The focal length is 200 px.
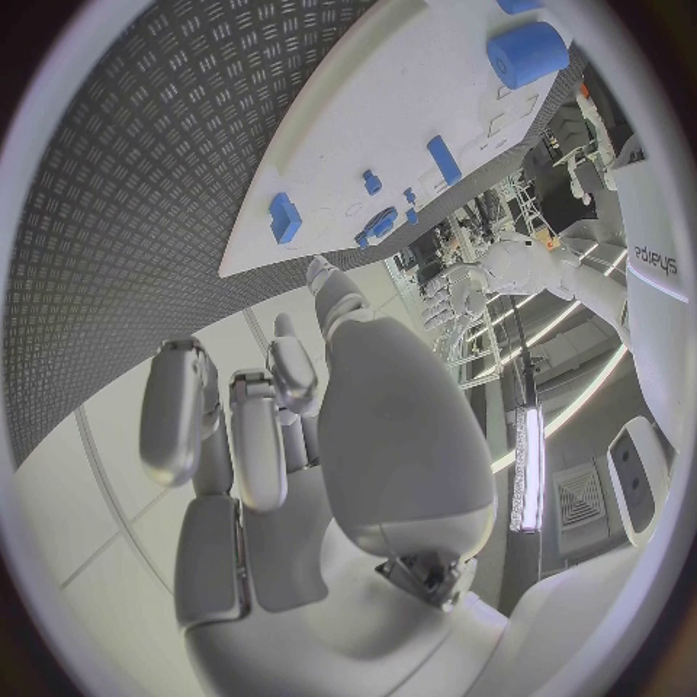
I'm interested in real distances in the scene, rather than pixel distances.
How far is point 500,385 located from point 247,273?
3.526 metres

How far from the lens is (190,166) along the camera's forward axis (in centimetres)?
7.0

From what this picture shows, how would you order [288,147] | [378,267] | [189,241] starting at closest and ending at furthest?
[288,147], [189,241], [378,267]

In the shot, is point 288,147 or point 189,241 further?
point 189,241

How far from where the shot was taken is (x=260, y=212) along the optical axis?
13.5 cm

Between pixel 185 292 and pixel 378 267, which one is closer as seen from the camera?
pixel 185 292

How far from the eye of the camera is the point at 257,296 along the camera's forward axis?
1.049 ft

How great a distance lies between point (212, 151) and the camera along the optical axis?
72 millimetres

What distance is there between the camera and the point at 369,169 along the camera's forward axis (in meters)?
0.151

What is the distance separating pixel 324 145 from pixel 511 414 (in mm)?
3181

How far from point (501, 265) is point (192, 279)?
0.502 m

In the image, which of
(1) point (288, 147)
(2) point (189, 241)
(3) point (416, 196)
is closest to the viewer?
(1) point (288, 147)

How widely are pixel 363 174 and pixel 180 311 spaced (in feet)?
0.755

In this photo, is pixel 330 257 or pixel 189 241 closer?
pixel 189 241

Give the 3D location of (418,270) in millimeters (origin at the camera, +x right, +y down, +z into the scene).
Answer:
(794, -639, 1869)

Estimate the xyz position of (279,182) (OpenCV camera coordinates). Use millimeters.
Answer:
(-43, -93, 115)

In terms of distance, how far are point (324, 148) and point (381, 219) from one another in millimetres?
206

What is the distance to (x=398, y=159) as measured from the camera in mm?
151

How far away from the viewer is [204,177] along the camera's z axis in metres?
0.082

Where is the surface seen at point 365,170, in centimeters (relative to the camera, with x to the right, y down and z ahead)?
(2.2, -13.0, 15.1)

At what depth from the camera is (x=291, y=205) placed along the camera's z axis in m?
0.130

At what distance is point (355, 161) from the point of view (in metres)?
0.131

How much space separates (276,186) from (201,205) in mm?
53
